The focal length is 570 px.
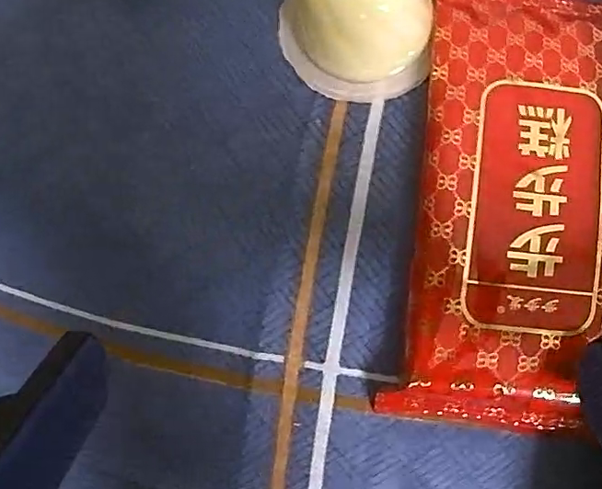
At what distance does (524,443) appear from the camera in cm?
12.7

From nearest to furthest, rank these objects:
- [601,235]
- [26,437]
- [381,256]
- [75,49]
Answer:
1. [26,437]
2. [601,235]
3. [381,256]
4. [75,49]

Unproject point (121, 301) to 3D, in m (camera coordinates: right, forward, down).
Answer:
(-0.049, 0.151, 0.017)

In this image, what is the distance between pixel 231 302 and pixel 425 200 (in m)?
0.055

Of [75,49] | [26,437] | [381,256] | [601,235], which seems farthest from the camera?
[75,49]

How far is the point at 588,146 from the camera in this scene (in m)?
0.121

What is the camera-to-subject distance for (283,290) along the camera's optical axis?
142mm

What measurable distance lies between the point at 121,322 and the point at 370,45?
0.098m

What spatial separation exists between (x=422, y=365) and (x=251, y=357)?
0.044 metres

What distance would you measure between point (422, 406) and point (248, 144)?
0.080 metres

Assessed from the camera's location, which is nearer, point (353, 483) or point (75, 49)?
point (353, 483)

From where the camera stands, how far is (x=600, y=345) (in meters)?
0.093

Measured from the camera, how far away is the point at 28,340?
0.512 feet

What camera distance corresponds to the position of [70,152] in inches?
6.26

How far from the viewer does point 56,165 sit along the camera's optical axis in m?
0.160

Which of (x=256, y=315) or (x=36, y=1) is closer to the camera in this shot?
(x=256, y=315)

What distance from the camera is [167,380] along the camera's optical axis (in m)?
0.146

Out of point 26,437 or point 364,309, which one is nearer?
point 26,437

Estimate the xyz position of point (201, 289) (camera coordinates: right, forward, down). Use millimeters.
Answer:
(-26, 146, 12)

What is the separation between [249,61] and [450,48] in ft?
0.181

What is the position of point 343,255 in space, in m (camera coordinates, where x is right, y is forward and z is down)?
(0.011, 0.140, 0.003)

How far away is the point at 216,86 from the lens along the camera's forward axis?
0.151 m
